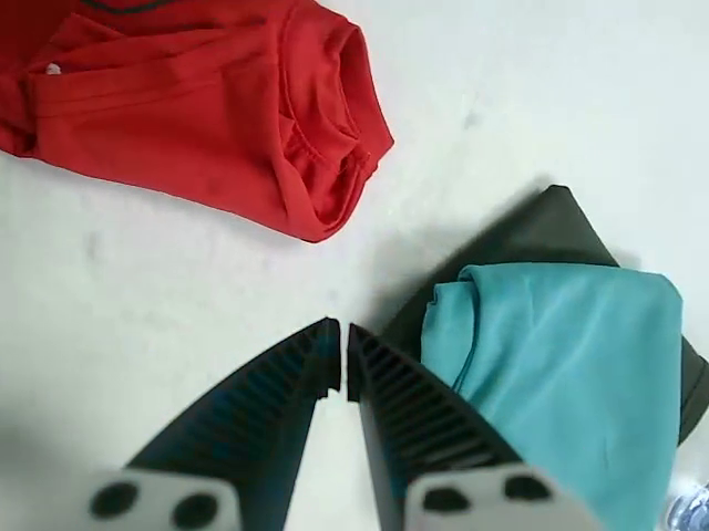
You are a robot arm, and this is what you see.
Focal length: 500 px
depth from camera for the teal shirt near [565, 355]
I need it in centimetres.
25.3
depth from camera for the spot at pixel [109, 413]
I need it in centimetres.
25.5
depth from camera for the spot at pixel [7, 121]
I need it in centimetres.
22.4
depth from camera for the spot at pixel [300, 39]
I need it in centimetres.
22.4
depth from camera for the spot at pixel [45, 360]
I need it in centimetres.
24.7
